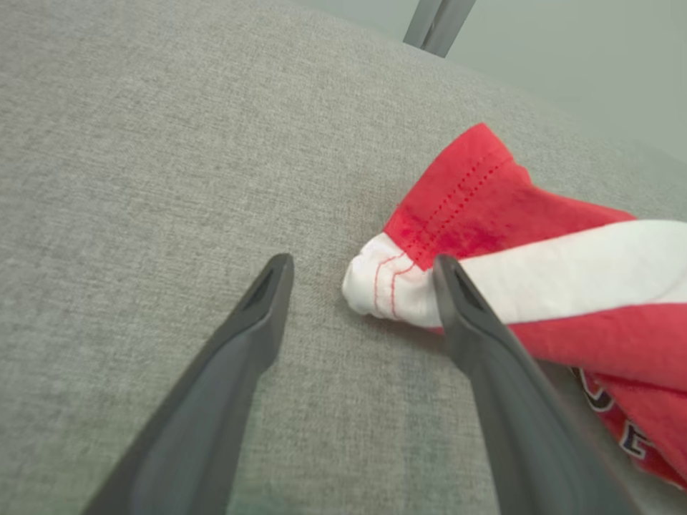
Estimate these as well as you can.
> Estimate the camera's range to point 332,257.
12.5cm
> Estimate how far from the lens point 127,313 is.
9.7cm
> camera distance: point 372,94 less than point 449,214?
no
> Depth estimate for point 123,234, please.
10.8cm
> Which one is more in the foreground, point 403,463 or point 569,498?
point 569,498
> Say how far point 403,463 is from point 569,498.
5.7cm
